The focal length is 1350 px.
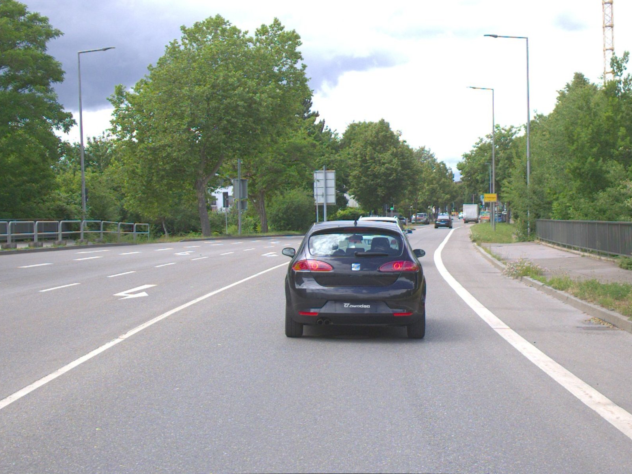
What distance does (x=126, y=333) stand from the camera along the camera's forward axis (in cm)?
1643

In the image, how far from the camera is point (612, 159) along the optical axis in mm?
56544

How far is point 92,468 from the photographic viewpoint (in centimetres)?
792

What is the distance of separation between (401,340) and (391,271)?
96cm

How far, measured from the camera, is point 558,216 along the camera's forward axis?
2286 inches

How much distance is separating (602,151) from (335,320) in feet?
147

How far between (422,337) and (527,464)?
8.06 metres

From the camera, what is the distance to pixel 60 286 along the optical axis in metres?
26.1

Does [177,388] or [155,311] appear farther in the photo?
[155,311]

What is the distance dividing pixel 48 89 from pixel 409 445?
50.8 m

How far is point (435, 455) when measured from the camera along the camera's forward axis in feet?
27.9

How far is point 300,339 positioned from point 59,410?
607cm

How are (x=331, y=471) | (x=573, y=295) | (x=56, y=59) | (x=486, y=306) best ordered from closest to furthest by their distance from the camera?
(x=331, y=471)
(x=486, y=306)
(x=573, y=295)
(x=56, y=59)

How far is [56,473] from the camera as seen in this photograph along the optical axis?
7.81m

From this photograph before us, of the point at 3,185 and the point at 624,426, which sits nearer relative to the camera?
the point at 624,426

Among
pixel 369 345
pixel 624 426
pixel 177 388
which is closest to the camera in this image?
pixel 624 426

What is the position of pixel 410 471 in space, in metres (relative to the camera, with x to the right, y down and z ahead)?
(0.55, 1.36, 7.89)

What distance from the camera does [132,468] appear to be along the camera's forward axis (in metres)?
7.92

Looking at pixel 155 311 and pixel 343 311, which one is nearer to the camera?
pixel 343 311

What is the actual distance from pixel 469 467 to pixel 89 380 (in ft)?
15.8

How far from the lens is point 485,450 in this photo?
867 cm

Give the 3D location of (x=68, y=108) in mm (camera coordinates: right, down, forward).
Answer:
(-11921, -6162, 65268)

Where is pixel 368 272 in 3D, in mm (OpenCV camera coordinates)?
(601, 402, 15517)
